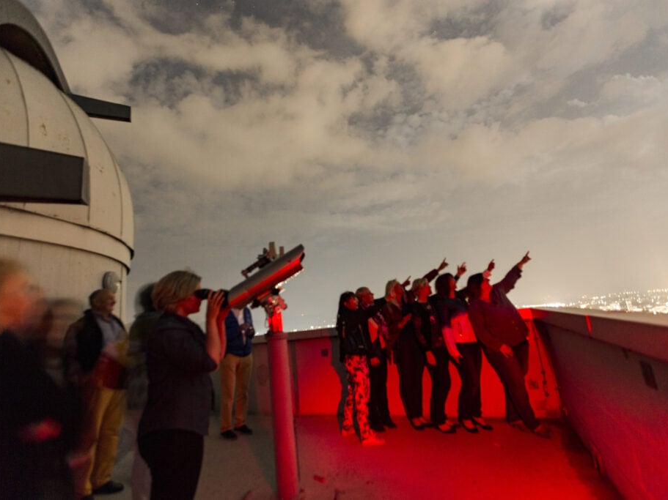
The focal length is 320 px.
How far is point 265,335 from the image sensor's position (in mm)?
2721

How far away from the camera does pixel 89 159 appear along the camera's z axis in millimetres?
6178

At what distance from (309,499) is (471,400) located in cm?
228

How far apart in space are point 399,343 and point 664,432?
2.84 meters

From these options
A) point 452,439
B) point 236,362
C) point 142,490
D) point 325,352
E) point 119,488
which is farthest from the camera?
point 325,352

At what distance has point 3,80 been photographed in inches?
194

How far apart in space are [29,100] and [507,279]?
7.79 m

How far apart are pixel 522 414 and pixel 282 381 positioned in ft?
9.35

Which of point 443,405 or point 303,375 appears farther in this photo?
point 303,375

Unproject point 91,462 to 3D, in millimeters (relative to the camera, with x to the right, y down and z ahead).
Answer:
(-2025, 1777, 2720)

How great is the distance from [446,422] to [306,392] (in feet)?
7.25

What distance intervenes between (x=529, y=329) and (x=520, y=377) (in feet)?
2.58

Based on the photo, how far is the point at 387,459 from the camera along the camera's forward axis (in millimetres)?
3266

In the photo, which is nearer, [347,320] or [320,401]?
[347,320]

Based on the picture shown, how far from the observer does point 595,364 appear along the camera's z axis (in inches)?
98.9

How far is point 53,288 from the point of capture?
16.4ft

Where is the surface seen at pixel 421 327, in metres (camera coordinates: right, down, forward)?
(1.12, 0.99, 4.11)

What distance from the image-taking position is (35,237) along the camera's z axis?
189 inches

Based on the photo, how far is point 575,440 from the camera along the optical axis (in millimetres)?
3364

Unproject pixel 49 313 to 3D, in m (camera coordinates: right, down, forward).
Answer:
(-2.68, 0.60, 3.07)

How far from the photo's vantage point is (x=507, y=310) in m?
3.86

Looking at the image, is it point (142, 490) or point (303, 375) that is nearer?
point (142, 490)

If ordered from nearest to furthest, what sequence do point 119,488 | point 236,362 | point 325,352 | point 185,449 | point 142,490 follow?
point 185,449 → point 142,490 → point 119,488 → point 236,362 → point 325,352
